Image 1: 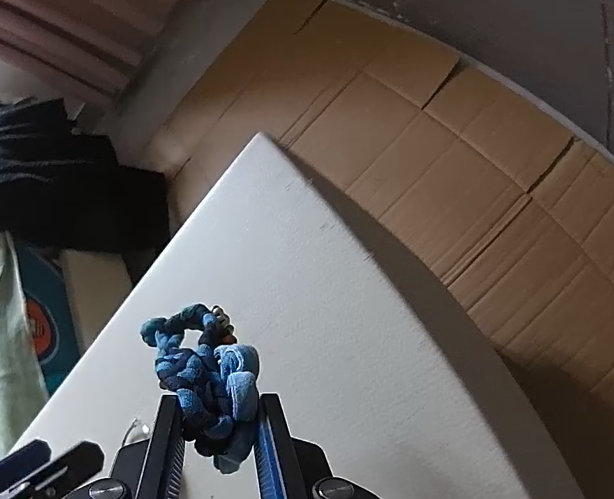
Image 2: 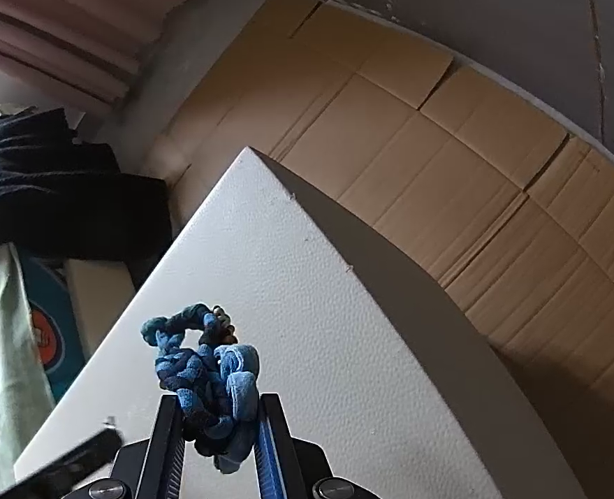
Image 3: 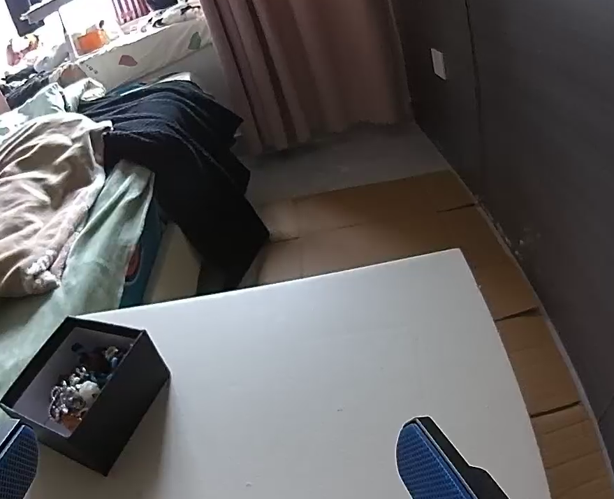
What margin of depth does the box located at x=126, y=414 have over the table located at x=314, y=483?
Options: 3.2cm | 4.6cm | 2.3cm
4.6cm
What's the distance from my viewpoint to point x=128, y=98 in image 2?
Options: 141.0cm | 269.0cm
141.0cm
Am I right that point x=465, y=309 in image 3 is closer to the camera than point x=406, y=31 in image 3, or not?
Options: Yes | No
Yes
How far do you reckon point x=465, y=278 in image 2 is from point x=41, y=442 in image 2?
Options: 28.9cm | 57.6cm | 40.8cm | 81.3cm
57.6cm
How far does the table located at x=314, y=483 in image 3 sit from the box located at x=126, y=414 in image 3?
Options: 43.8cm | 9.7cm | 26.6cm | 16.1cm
16.1cm
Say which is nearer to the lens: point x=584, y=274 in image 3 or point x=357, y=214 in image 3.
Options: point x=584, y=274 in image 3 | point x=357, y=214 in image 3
point x=584, y=274 in image 3
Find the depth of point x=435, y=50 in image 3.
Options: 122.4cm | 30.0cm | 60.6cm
122.4cm
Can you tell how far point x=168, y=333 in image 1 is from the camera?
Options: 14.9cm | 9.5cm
14.9cm
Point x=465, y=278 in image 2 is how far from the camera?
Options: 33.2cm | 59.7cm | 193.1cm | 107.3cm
59.7cm
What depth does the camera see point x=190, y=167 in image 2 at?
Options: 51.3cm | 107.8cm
107.8cm
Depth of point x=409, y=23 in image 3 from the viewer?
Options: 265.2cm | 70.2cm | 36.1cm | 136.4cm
136.4cm
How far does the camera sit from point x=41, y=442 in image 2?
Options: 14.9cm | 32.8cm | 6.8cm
32.8cm
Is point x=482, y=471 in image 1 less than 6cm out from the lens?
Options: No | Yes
No
